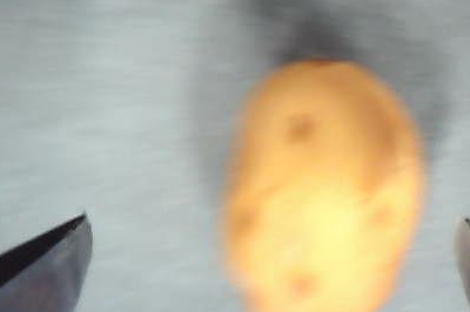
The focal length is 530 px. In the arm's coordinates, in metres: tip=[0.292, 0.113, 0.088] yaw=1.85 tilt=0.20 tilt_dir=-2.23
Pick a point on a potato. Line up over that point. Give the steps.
Potato: pixel (324, 195)
Going straight down, the gripper lands at: (293, 194)
Gap right in the image: about 0.009 m
Gap up in the image: about 0.000 m
Image right, in the arm's axes = (cos(yaw), sin(yaw)) = (cos(1.85), sin(1.85)) = (-0.276, 0.961)
Image up, in the arm's axes = (-sin(yaw), cos(yaw)) = (-0.961, -0.276)
Move = gap right * image right + gap up * image up = 0.009 * (-0.276, 0.961) + 0.000 * (-0.961, -0.276) = (-0.002, 0.009) m
Target = tip + move = (0.292, 0.113) + (-0.002, 0.009) = (0.290, 0.122) m
Length of the move = sqrt((-0.002)^2 + 0.009^2) = 0.009 m
Lined up before the move (within 0.02 m)? 0.009 < 0.02, so yes
